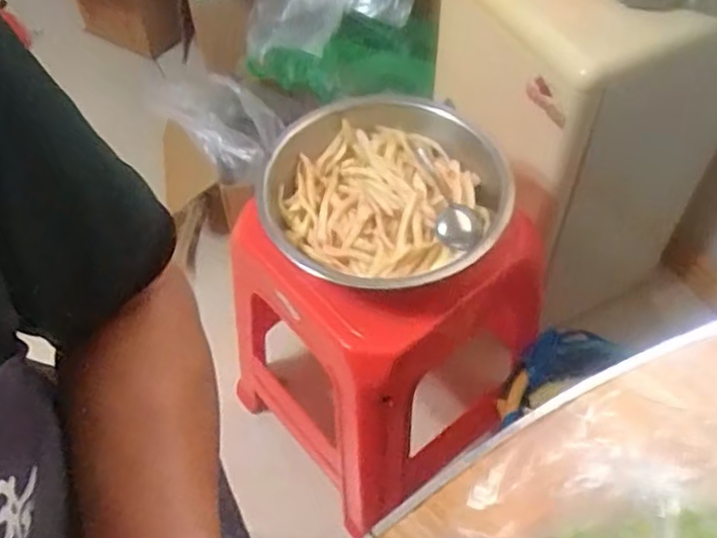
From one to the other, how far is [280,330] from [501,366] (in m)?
0.374

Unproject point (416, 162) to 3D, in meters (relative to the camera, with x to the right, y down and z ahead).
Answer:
(0.070, -0.129, 0.861)

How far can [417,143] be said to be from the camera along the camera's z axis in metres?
0.855

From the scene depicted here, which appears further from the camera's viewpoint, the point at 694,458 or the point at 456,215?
the point at 456,215

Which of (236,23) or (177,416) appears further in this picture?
(236,23)

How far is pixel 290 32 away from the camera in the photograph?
53.89 inches

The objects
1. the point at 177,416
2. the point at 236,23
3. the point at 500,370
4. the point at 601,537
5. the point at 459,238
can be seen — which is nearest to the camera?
the point at 601,537

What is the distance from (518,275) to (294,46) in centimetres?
73.5

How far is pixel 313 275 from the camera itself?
75.8cm

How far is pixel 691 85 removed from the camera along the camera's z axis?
3.597ft

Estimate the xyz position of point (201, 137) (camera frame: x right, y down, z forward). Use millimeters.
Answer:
(-280, -235, 1268)

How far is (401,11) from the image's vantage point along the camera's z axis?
1236 millimetres

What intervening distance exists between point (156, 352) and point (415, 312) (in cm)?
40.7

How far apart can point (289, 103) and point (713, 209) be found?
2.770 feet

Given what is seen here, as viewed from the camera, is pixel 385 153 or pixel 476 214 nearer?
pixel 476 214

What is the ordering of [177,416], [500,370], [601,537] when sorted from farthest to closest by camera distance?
[500,370], [177,416], [601,537]

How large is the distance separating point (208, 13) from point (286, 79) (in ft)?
0.631

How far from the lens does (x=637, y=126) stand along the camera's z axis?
1.264 meters

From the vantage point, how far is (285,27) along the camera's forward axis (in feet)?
4.497

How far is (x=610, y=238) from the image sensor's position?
1.490 meters

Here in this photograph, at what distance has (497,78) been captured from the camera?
108.9 centimetres

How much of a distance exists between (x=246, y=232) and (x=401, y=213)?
0.584 feet

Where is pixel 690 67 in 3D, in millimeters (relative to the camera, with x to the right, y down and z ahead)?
(491, -299, 1055)
